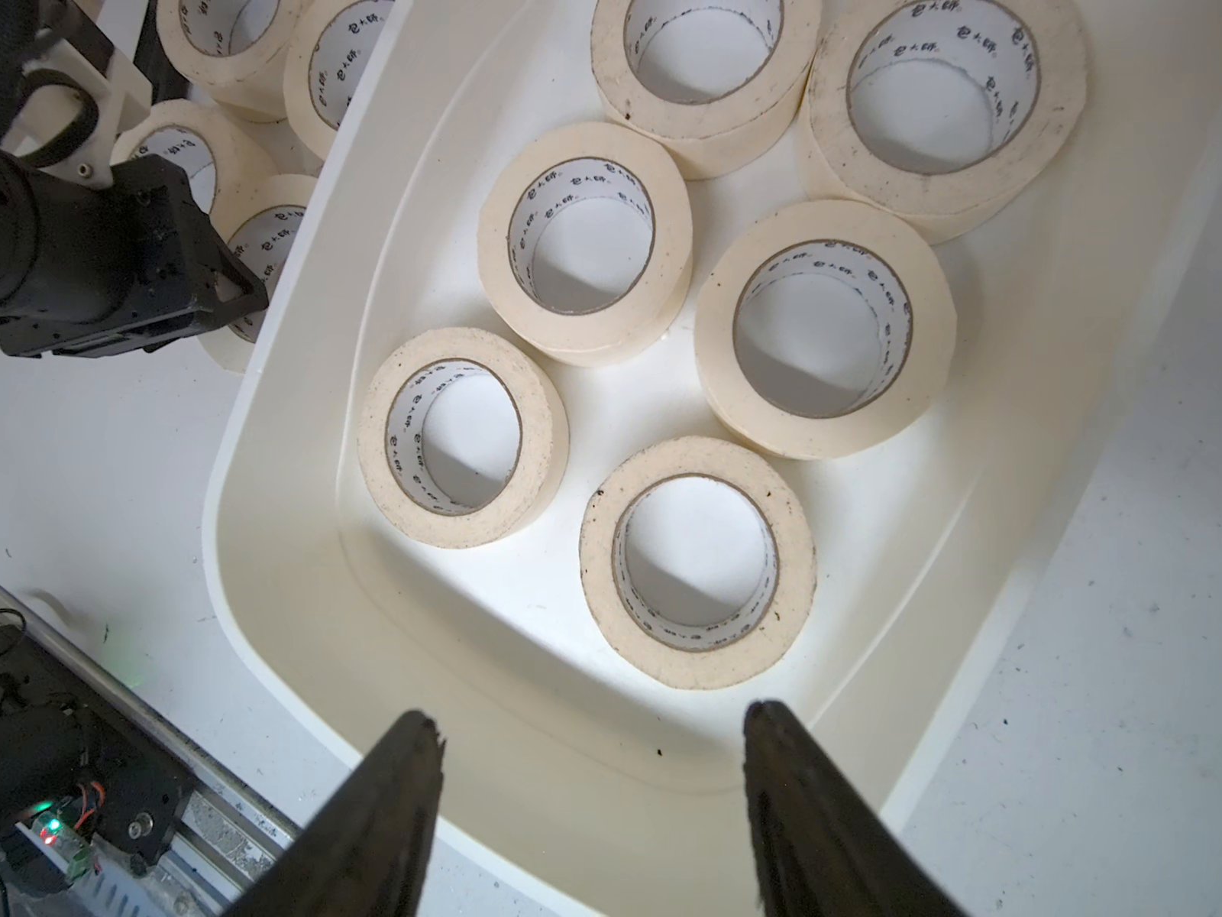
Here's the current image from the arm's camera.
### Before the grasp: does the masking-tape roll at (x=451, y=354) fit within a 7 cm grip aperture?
No

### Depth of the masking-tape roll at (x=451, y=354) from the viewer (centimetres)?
28.2 cm

